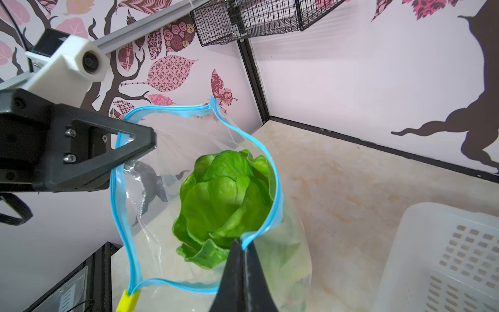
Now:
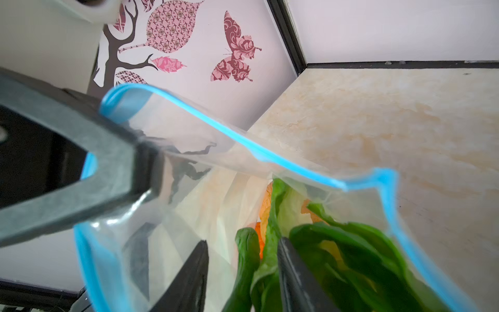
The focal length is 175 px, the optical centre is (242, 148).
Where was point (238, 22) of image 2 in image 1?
[222, 78]
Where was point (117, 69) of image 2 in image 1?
[115, 98]
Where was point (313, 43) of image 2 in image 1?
[275, 103]
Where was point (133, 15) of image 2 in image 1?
[140, 61]
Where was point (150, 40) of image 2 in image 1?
[149, 80]
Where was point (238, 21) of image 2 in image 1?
[222, 78]
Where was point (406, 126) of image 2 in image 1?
[327, 175]
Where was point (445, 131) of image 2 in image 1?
[345, 181]
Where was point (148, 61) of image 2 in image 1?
[144, 95]
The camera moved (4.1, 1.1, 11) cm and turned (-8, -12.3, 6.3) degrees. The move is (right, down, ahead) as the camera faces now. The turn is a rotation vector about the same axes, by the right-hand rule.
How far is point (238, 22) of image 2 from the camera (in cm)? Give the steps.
Match in image 1: (222, 78)
Lens distortion: small, but non-square pixels can throw off triangulation
Estimated depth ≈ 50.3 cm
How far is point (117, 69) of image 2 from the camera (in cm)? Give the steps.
Match in image 1: (115, 98)
Lens distortion: small
With the camera's turn undone = (115, 98) rotated by (8, 12.3, -6.3) degrees = (156, 90)
Shift in x = 156 - 117 = 39 px
Pixels from centre = 156 - 242 = -86 px
Depth = (focal length * move right - pixels from centre * move ahead) / shift = (175 * 4.1 - (-86) * 11) / 39 = (717.5 - (-946)) / 39 = 1663.5 / 39 = 42.7 cm
